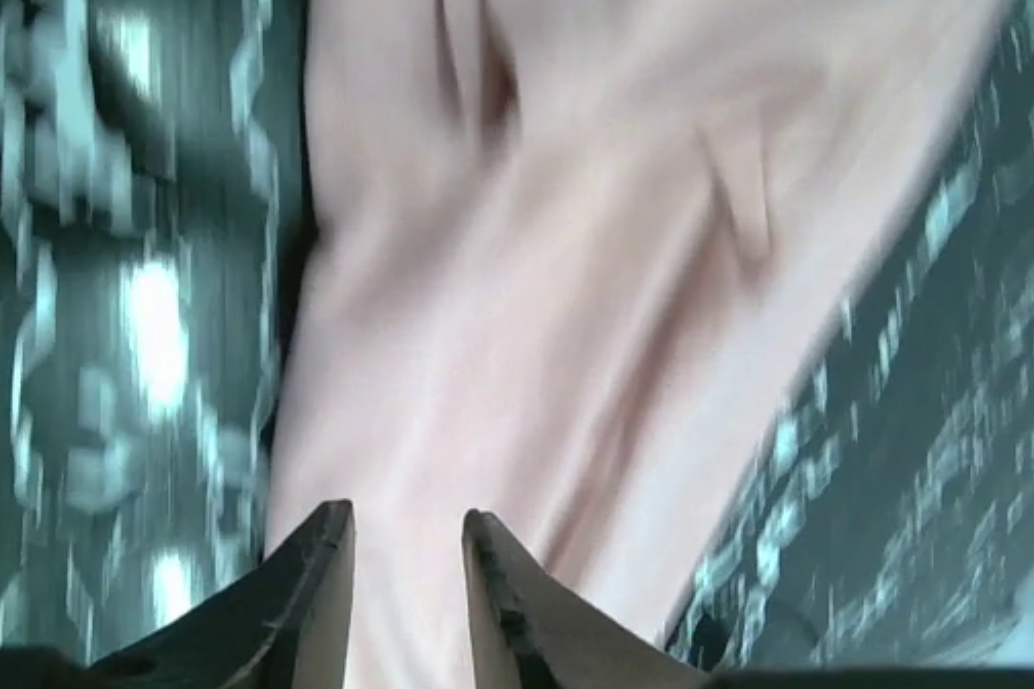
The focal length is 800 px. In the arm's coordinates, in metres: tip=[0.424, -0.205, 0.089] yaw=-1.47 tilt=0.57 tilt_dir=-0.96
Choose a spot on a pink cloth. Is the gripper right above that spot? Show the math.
Pink cloth: at (618, 154)
Going straight down, the gripper lands at: (265, 348)
Gap right in the picture ≈ 0.087 m
Gap up in the picture ≈ 0.045 m
Picture right, in the arm's axes = (cos(yaw), sin(yaw)) = (cos(-1.47), sin(-1.47)) = (0.101, -0.995)
Picture up, in the arm's axes = (-sin(yaw), cos(yaw)) = (0.995, 0.101)
Move = gap right × picture right + gap up × picture up = 0.087 × (0.101, -0.995) + 0.045 × (0.995, 0.101) = (0.054, -0.082) m
New position = tip + move = (0.424, -0.205) + (0.054, -0.082) = (0.478, -0.287) m
Distance to move = √(0.054² + (-0.082)²) = 0.098 m
Lined up (within 0.02 m)? 0.098 ≥ 0.02, so no
